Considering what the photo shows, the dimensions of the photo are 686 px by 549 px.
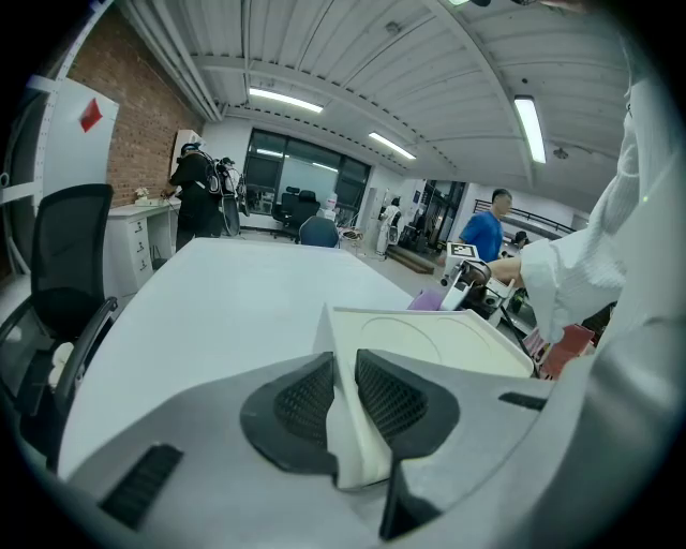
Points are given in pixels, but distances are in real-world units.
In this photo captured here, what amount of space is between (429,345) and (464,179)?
5.016 meters

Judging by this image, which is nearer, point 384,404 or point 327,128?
point 384,404

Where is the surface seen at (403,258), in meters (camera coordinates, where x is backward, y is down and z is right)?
(-4.374, -0.384, 1.651)

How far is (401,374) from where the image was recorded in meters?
0.071

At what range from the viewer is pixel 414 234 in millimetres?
5431

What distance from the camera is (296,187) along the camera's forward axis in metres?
3.992

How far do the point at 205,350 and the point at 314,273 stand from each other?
320 mm

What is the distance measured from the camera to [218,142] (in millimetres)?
2531

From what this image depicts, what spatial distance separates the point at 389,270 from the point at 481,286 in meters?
3.257

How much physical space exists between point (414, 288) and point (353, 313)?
3025 mm

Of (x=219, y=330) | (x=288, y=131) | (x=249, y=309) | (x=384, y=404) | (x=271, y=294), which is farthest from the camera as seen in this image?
(x=288, y=131)

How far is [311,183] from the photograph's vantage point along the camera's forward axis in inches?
162.06

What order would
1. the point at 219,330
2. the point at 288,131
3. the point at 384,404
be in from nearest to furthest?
the point at 384,404, the point at 219,330, the point at 288,131

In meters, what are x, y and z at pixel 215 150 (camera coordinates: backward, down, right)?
(-2.595, -2.803, -2.946)

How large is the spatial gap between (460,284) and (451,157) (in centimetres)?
432.3

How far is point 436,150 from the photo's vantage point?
112.12 inches

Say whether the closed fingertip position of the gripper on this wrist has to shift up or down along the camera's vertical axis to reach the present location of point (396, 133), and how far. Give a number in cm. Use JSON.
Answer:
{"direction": "up", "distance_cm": 302.1}

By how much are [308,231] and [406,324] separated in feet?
5.642

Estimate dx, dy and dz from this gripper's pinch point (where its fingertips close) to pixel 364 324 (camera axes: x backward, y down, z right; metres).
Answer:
(-0.028, -0.008, 0.010)

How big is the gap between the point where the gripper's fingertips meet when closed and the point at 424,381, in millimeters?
54

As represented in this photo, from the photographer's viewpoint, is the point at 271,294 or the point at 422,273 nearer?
the point at 271,294

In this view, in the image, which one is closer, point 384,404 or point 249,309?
point 384,404

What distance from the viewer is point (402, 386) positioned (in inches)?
2.64

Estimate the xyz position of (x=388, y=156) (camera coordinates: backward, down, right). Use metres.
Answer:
(-4.096, -3.448, 1.297)

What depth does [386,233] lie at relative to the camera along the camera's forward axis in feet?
14.152

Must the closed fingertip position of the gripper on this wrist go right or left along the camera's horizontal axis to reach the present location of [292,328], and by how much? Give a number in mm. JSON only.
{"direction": "left", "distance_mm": 90}

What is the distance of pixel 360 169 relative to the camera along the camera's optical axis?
451.2 centimetres
